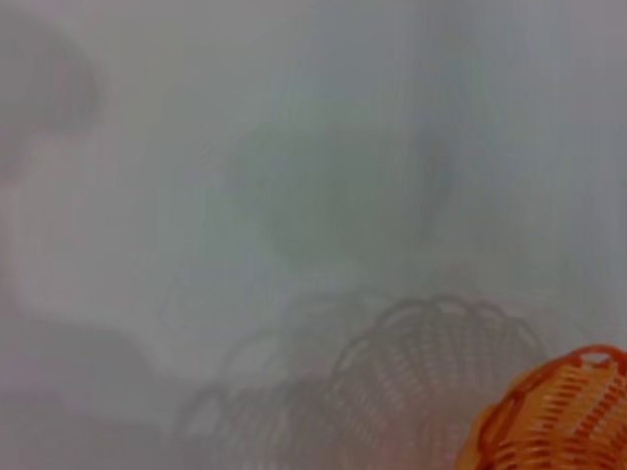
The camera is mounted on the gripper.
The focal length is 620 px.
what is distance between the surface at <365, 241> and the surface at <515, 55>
15.4 centimeters
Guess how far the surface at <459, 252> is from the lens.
29.8 centimeters
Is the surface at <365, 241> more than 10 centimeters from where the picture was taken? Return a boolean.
true
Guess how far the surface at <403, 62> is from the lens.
28.8 centimeters
